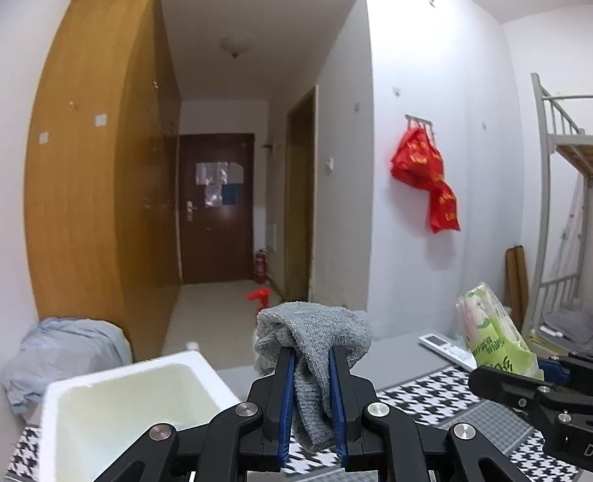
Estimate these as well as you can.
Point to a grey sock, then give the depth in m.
(316, 334), 0.1 m

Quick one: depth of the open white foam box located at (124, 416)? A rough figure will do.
0.2 m

